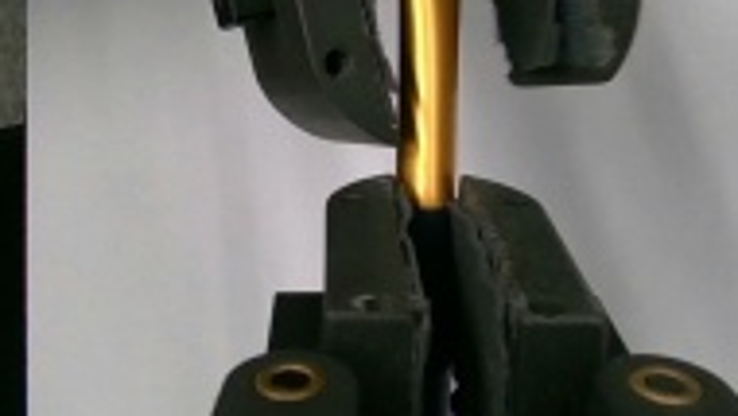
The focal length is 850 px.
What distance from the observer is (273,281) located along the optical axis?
208 mm

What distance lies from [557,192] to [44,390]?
0.439 feet

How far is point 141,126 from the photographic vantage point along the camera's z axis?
0.231 meters

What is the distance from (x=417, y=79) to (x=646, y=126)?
5.63 inches

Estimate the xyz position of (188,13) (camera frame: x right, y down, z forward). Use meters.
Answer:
(-0.053, -0.057, 0.246)

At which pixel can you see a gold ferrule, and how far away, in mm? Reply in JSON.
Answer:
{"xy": [425, 68], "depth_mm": 91}

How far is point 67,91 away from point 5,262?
0.432 feet

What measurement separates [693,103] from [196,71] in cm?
13.4

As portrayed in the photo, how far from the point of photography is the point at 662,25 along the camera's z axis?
231mm

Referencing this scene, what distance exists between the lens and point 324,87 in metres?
0.101

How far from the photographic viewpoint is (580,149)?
217 mm

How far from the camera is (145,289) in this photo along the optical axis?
8.26 inches

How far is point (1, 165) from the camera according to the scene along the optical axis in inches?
15.64

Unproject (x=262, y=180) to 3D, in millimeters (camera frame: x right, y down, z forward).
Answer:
(-28, -7, 220)

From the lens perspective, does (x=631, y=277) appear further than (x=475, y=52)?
No

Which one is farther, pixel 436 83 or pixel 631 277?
pixel 631 277

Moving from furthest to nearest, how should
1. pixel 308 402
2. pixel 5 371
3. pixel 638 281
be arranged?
pixel 5 371 > pixel 638 281 > pixel 308 402

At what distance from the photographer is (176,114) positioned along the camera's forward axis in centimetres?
23.1
